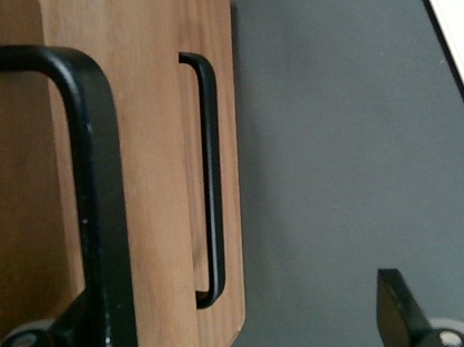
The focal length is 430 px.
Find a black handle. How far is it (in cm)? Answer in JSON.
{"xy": [198, 62], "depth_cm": 25.7}
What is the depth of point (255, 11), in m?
0.375
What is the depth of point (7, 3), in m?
0.136
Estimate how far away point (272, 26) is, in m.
0.373
